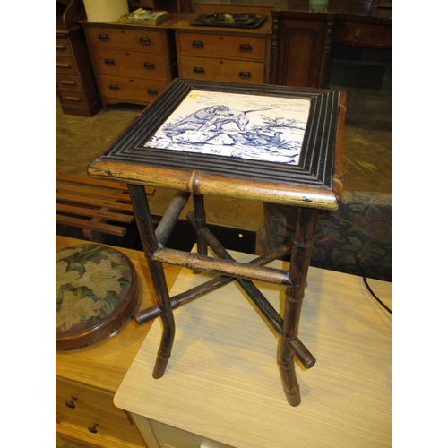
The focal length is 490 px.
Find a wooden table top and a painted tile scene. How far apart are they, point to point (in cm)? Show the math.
Wooden table top: pixel (238, 168), depth ≈ 60.2 cm
Painted tile scene: pixel (236, 126), depth ≈ 68.5 cm
Gap in the image plane ≈ 6.8 cm
Depth gap = 68.5 - 60.2 = 8.3 cm
Total distance = sqrt(gap in the image plane^2 + depth gap^2) = sqrt(6.8^2 + 8.3^2) = 10.7 cm
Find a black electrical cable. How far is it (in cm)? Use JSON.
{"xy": [375, 297], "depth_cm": 93.8}
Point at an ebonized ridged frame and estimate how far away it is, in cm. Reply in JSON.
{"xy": [233, 167], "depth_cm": 60.6}
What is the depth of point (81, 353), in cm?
94.4
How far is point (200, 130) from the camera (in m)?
0.680
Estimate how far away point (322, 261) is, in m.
1.036
